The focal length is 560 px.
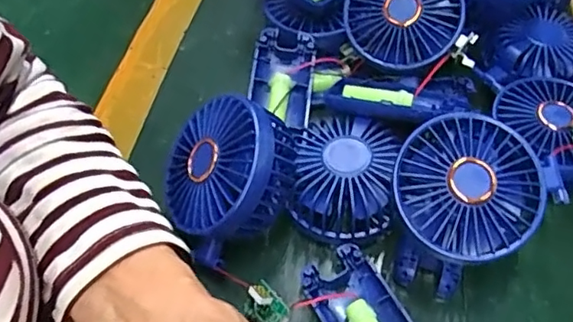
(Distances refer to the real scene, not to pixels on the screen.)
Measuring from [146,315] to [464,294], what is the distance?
7.40 inches

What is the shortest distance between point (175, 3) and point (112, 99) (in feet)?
0.432

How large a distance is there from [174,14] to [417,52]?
0.783 ft

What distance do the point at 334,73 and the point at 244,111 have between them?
0.123 m

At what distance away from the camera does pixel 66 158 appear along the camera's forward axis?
334mm

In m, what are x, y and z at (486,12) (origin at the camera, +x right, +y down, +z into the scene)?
(0.156, -0.116, 0.413)

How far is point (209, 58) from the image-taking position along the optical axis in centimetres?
49.5

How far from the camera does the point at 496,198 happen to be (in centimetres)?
29.7

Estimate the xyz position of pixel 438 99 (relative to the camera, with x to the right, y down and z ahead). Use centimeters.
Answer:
(11.0, -4.4, 38.4)

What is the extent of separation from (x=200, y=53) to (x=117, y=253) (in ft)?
0.806

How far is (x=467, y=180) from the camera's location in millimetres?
299

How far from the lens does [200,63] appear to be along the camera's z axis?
494mm

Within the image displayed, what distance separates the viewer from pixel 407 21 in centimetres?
38.6

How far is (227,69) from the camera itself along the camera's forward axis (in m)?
0.481

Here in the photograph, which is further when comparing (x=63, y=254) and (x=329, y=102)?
(x=329, y=102)

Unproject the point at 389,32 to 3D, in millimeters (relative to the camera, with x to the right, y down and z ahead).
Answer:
(77, -94, 399)

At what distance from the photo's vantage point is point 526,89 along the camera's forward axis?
1.270 feet

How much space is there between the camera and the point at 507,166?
12.11 inches

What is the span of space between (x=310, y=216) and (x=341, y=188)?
2.7 cm
